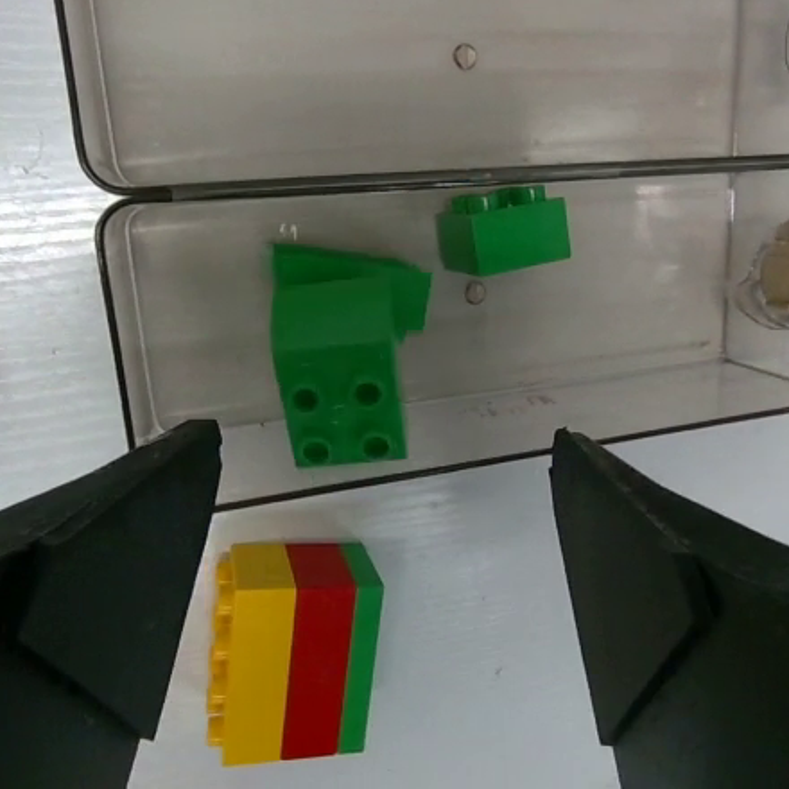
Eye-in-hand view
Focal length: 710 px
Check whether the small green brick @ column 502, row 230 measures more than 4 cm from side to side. No.
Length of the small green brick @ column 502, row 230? 4.3 cm.
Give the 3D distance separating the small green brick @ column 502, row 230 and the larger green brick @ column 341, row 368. 7.3 cm.
